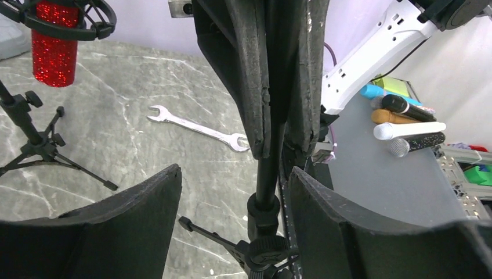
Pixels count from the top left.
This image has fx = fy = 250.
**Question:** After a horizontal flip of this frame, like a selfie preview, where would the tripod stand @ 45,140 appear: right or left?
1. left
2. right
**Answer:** 2

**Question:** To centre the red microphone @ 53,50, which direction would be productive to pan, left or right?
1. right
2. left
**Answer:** 2

